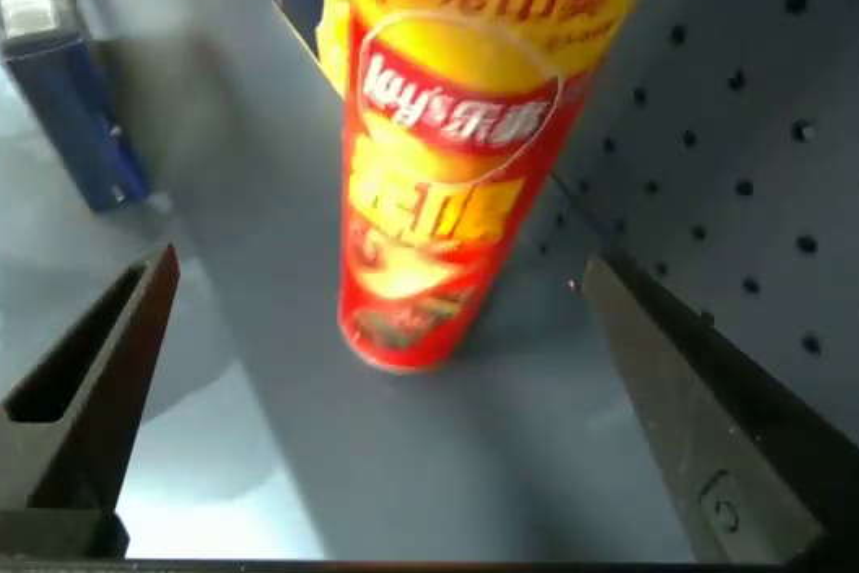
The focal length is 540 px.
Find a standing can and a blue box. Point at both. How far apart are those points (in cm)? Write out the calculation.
Standing can: pixel (457, 199), depth ≈ 15.3 cm
Blue box: pixel (72, 118), depth ≈ 25.2 cm
Offset across the image ≈ 17.1 cm
Depth offset = 25.2 − 15.3 = 9.9 cm
Distance = √(offset across the image² + depth offset²) = √(17.1² + 9.9²) = 19.8 cm
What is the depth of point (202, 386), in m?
0.268
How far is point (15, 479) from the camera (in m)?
0.066
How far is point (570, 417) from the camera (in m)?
0.269
